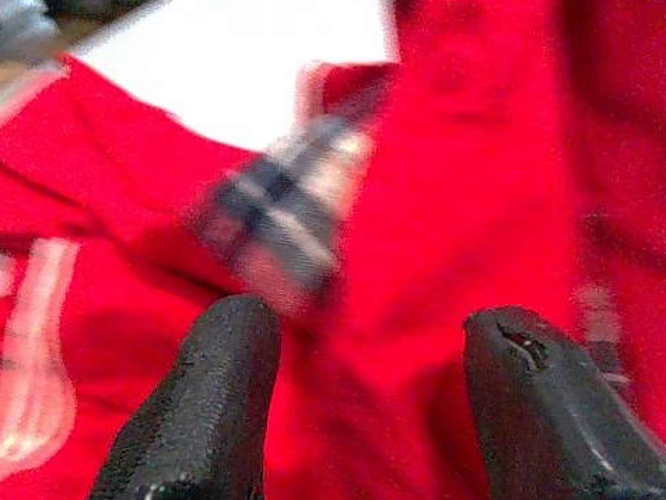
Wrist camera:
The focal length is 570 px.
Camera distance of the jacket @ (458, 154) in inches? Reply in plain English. The distance between the camera and the jacket @ (458, 154) comes out to 4.8 in.
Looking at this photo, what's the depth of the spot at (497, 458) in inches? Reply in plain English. The camera sees the spot at (497, 458) at a depth of 3.1 in.
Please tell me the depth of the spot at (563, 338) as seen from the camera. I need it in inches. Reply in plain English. The distance between the camera and the spot at (563, 338) comes out to 3.0 in.
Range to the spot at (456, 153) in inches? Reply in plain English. The distance between the lens and the spot at (456, 153) is 4.8 in.
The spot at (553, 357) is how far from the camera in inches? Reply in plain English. Relative to the camera, the spot at (553, 357) sits at a depth of 2.9 in.
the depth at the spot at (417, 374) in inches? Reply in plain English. Along the camera's viewing axis, the spot at (417, 374) is 4.0 in out.
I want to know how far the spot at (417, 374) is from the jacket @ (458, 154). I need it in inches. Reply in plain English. The direct distance between the spot at (417, 374) and the jacket @ (458, 154) works out to 1.9 in.
